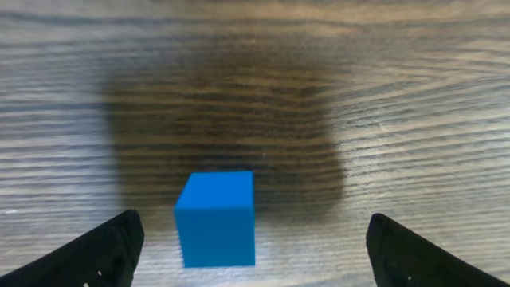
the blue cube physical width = 1.0 inches
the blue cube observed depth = 3.3 inches
